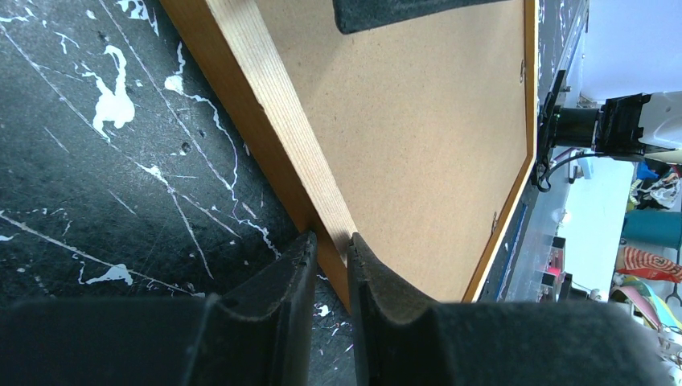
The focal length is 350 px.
(1) Checking: how far is the point at (429, 257) from my camera right now?
A) 136.0cm B) 44.5cm C) 77.8cm D) 25.4cm
Solution: D) 25.4cm
(2) Checking: how far is the point at (371, 75) from my camera right now?
A) 3.4cm B) 7.4cm C) 16.2cm D) 35.4cm
Solution: C) 16.2cm
(3) Checking: how far is the point at (605, 202) from my camera right now?
A) 183.1cm B) 85.1cm
Solution: A) 183.1cm
(4) Checking: how far is the point at (677, 256) from my camera right now?
A) 394.7cm B) 204.0cm
Solution: B) 204.0cm
